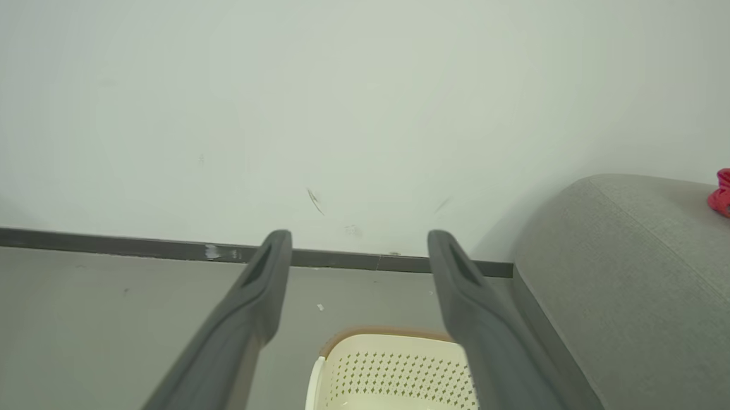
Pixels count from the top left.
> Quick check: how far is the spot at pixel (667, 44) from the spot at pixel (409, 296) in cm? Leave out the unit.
62.7
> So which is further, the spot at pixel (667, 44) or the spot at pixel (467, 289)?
spot at pixel (667, 44)
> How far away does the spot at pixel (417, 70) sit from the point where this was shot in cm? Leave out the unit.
52.8
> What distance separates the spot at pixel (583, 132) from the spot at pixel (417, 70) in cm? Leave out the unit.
33.3
